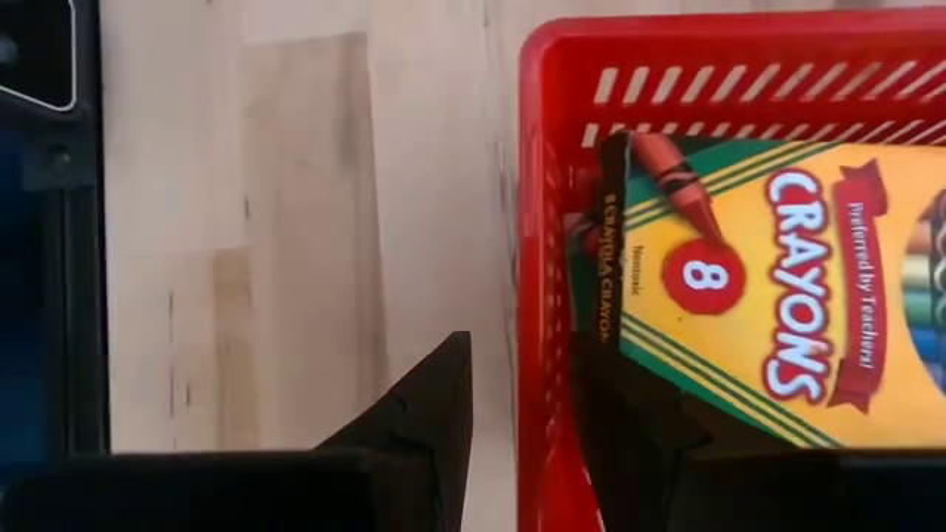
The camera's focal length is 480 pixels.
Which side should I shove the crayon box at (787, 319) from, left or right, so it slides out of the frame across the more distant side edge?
right
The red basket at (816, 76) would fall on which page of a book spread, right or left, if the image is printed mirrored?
left
